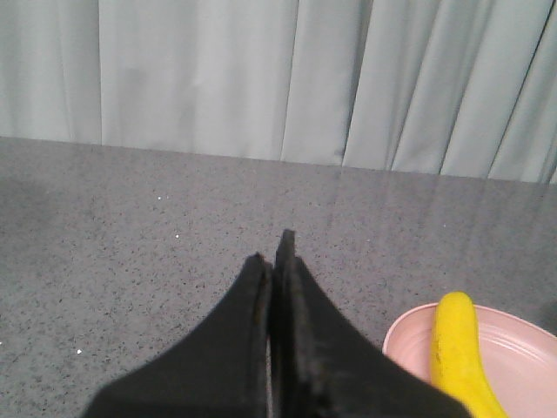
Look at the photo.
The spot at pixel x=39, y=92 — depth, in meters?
That's 0.716 m.
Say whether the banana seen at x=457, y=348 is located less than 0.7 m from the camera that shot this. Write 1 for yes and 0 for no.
1
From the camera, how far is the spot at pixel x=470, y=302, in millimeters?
Depth: 394 mm.
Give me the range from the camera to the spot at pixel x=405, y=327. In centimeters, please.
Estimated at 39.4 cm.
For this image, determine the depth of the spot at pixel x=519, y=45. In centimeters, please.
Estimated at 71.3 cm.
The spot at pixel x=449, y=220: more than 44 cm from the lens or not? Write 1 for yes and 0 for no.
1
